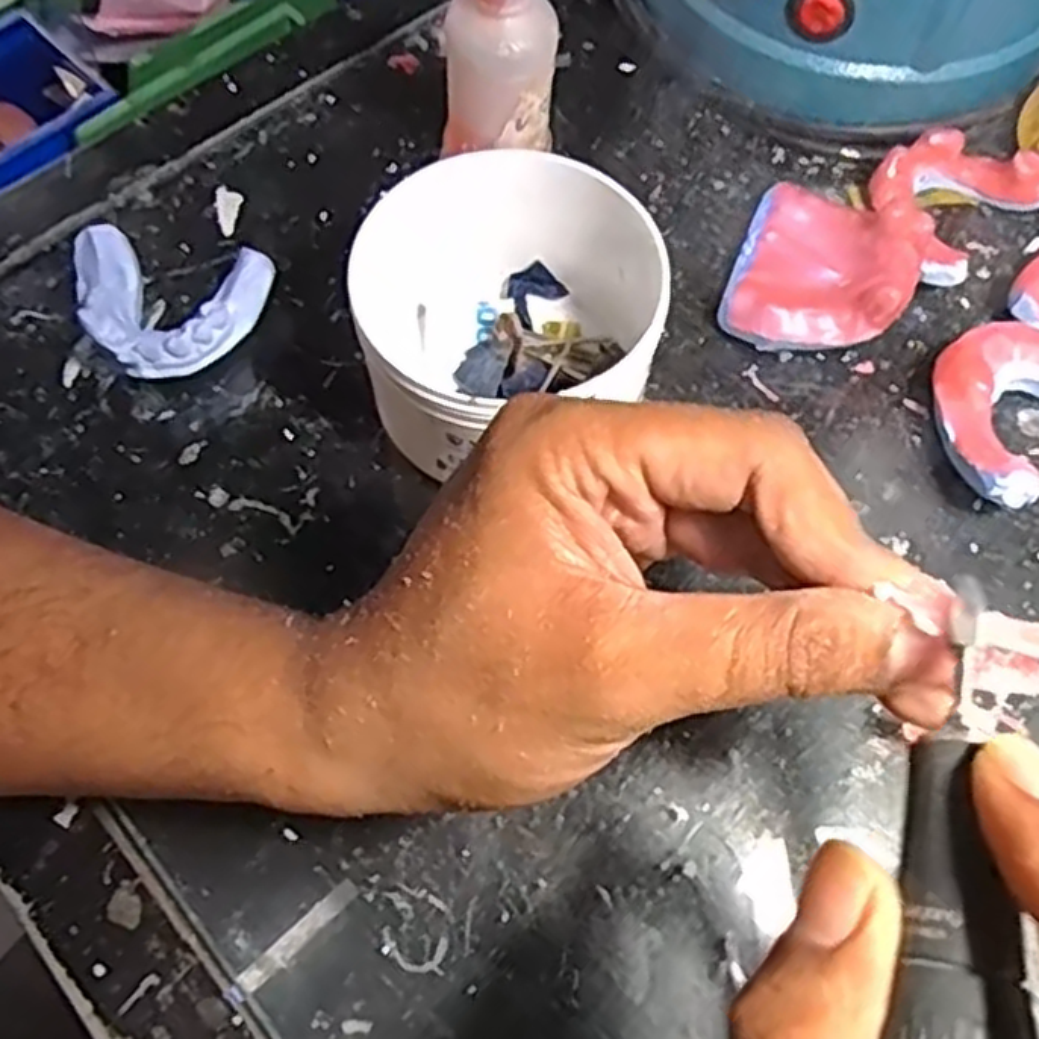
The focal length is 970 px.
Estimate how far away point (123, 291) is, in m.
0.317
